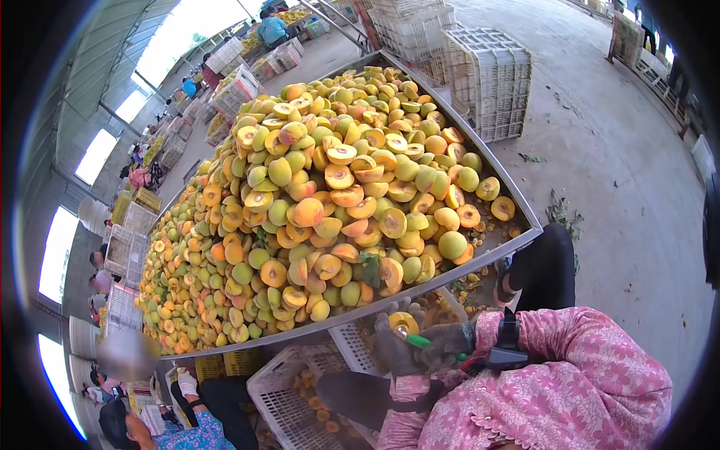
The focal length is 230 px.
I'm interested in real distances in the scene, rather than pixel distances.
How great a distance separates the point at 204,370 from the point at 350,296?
3.746 ft

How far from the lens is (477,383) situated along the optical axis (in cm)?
27.1

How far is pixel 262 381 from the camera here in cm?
70.9

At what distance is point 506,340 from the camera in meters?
0.301

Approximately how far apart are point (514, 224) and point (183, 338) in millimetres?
1277

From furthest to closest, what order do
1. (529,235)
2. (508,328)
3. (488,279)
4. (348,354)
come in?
(488,279) > (348,354) > (529,235) > (508,328)

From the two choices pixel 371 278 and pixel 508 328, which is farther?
pixel 371 278

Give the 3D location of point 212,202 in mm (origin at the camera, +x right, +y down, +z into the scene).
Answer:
(-518, -98, 624)

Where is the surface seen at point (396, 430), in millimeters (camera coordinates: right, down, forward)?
(47, 359, 302)

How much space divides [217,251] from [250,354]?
0.612 meters

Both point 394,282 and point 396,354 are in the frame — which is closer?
point 396,354

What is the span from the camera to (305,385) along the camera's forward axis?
825mm

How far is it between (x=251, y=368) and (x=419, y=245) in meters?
1.060

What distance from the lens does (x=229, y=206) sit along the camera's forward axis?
0.566 m

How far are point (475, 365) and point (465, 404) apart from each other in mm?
144

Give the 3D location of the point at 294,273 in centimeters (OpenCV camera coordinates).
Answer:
(-17.5, 9.3, 50.5)

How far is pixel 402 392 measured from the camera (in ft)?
1.100

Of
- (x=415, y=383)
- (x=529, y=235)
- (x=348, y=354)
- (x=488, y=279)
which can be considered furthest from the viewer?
(x=488, y=279)

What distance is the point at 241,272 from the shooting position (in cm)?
59.4

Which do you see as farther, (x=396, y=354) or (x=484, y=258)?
(x=484, y=258)

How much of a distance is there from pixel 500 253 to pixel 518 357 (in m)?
0.225

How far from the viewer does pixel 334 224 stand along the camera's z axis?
1.578ft

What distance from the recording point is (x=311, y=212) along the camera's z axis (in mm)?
453
